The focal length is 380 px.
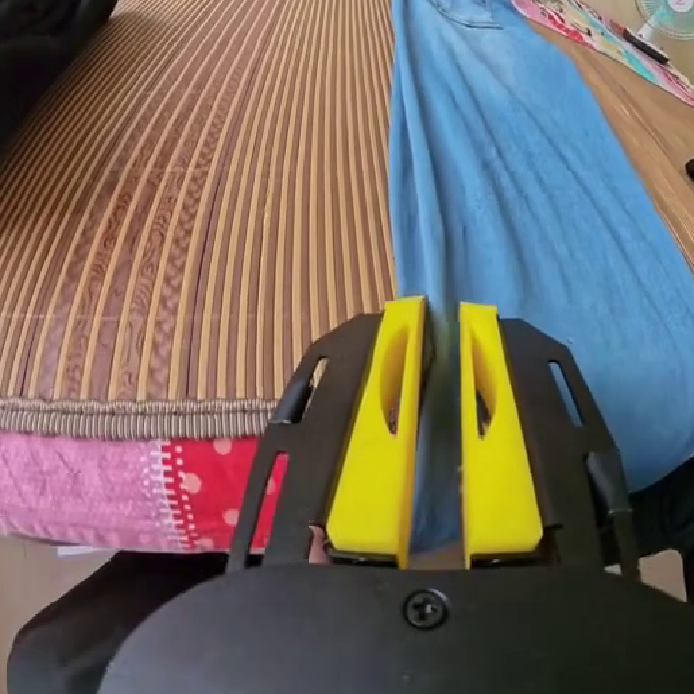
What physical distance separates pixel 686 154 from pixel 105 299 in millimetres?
803

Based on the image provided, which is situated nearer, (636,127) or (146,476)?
(146,476)

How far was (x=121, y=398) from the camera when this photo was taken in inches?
5.81

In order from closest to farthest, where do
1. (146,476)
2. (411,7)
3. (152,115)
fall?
1. (146,476)
2. (152,115)
3. (411,7)

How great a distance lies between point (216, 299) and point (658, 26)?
170.7cm

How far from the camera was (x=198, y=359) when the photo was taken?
0.522ft

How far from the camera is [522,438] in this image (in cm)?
7.5

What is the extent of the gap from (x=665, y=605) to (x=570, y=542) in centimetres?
2.1

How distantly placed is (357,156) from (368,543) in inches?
8.83

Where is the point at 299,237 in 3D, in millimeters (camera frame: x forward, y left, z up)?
(192, 25, 55)

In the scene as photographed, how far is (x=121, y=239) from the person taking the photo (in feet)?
0.58

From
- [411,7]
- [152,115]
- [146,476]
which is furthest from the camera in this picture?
[411,7]

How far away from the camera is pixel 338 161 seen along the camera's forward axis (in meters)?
0.22

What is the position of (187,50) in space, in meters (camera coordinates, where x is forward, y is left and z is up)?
(0.262, 0.155, 0.246)

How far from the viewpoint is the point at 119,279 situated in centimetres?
16.9

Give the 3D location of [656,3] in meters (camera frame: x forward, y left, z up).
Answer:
(0.676, -1.007, 1.231)

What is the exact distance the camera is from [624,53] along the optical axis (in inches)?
26.88

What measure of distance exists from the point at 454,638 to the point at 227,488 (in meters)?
0.12

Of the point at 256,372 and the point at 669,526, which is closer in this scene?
the point at 256,372

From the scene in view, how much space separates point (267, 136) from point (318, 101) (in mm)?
59

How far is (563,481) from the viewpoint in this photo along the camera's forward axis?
2.56 inches

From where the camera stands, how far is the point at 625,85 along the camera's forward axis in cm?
51.0

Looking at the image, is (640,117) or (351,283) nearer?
(351,283)
